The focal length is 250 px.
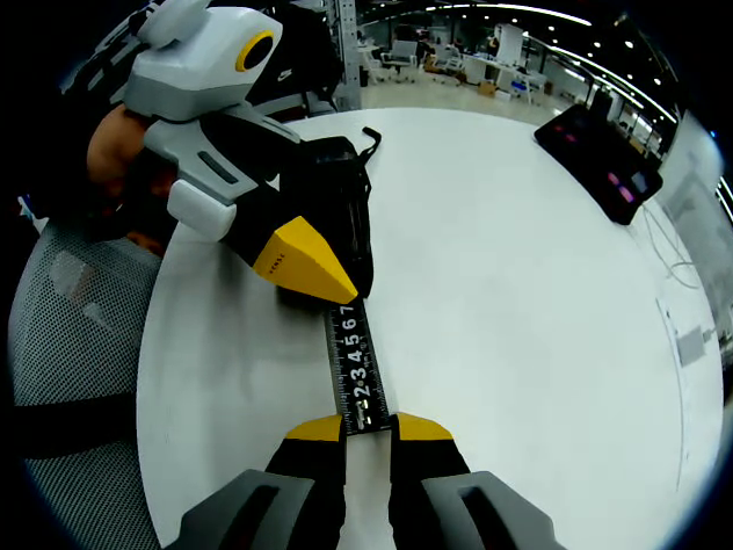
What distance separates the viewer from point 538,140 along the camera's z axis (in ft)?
1.033

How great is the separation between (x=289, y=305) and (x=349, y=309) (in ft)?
0.174

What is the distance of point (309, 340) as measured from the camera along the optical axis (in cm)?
14.9

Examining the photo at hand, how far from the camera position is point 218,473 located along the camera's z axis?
0.096 metres

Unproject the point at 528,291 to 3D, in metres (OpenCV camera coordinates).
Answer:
(0.124, 0.011, 0.159)

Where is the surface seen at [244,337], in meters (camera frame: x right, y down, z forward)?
(-0.085, 0.042, 0.152)

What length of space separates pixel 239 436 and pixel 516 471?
0.569 ft

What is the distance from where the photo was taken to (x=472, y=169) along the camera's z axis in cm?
24.4

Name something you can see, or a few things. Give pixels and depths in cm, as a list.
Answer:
- blade [354,369]: 11.3 cm

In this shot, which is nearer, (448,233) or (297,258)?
(297,258)

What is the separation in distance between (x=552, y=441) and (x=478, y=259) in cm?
14.7

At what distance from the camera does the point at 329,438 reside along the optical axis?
77mm

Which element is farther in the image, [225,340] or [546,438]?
[225,340]

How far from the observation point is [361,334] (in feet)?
0.401

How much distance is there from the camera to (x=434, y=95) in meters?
2.329

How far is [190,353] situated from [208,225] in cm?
11.4

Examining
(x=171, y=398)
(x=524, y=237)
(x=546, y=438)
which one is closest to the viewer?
(x=546, y=438)

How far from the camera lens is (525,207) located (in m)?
0.212
